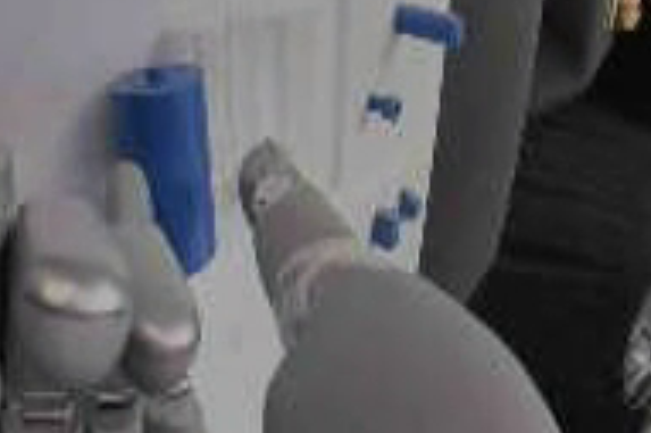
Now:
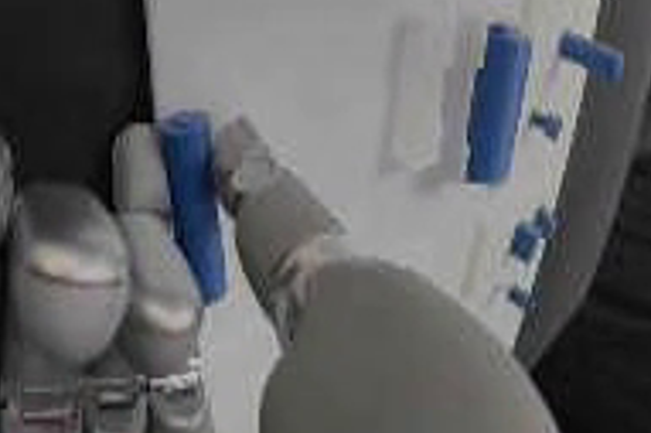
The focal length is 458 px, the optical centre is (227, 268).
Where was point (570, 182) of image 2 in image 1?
[441, 158]
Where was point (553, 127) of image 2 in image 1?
[392, 110]
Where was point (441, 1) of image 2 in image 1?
[206, 9]
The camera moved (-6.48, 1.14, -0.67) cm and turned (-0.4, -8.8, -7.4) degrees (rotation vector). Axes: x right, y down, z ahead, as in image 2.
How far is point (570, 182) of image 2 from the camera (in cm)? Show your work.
Same point in image 1: (441, 158)
Lens distortion: too large to triangulate
Depth by eye: about 38.5 cm
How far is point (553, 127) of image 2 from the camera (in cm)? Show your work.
Same point in image 1: (392, 110)
Lens distortion: too large to triangulate
Depth by eye: about 23.9 cm
